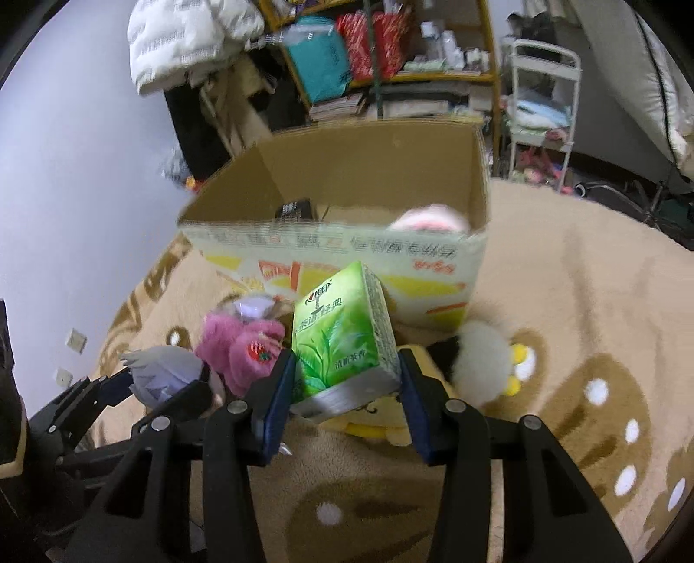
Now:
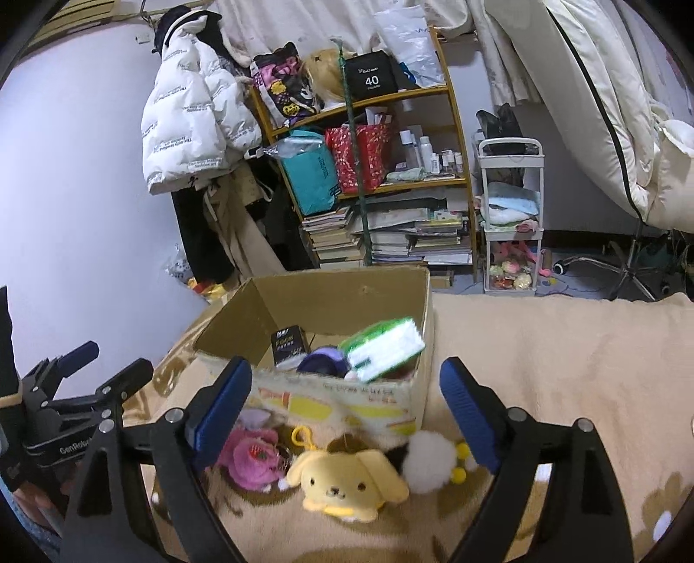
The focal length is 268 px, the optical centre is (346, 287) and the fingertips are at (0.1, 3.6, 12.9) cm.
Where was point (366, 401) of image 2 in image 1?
[410, 269]
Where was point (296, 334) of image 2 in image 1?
[306, 208]
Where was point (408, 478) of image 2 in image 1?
[460, 384]
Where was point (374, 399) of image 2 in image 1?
[423, 265]
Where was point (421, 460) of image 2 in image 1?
[478, 360]
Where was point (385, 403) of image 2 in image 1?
[437, 272]
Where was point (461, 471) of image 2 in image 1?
[515, 381]
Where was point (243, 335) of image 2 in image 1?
[242, 208]
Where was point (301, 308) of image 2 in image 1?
[314, 176]
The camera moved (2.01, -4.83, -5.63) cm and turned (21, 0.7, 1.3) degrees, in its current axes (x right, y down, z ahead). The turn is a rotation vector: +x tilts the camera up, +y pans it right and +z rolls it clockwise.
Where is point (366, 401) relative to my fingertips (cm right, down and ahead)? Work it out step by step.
Match in image 1: (410, 269)
Lens distortion: small
Without the rotation = (410, 269) rotated by (-21, -0.7, -1.3) degrees = (410, 368)
Parallax in x = 410 - 366 = 44 px
Pixels from centre = 410 - 346 = 64 px
Depth = (focal length * move right - pixels from centre * move ahead) / parallax = (268 * 2.01 - 64 * (-5.63)) / 44 = (538.68 - (-360.32)) / 44 = 899 / 44 = 20.4 cm
Right of the camera ~ 1.6 cm
Down from the camera ~ 9.3 cm
From the fingertips = (right, down, depth) - fingertips = (1.6, 9.3, 20.4) - (0.1, 3.6, 12.9) = (1.5, 5.7, 7.5) cm
Between the fingers? no
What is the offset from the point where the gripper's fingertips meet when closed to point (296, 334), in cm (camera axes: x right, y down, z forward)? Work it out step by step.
Match in image 1: (306, 208)
Lens distortion: too large to triangulate
Depth ~ 37.1 cm
Right of the camera = (x - centre x) * depth / focal length = (296 - 346) * 37.1 / 268 = -6.9 cm
Down from the camera = (y - centre y) * depth / focal length = (334 - 287) * 37.1 / 268 = 6.5 cm
From the fingertips = (right, down, depth) - fingertips = (-6.9, 6.5, 37.1) - (0.1, 3.6, 12.9) = (-7.0, 2.9, 24.2) cm
Between the fingers? no
